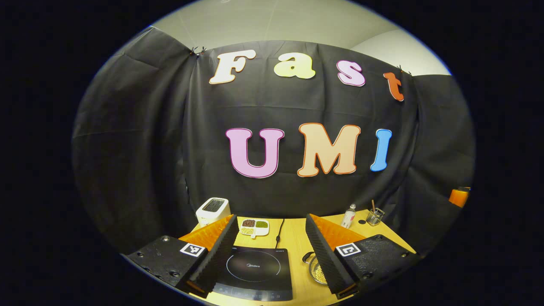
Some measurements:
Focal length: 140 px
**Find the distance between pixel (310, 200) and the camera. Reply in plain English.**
730 mm or so.

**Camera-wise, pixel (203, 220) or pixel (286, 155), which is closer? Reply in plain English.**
The nearer one is pixel (203, 220).

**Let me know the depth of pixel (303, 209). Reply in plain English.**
I'd say 734 mm.

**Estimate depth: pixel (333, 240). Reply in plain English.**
Pixel (333, 240) sits about 82 mm away.

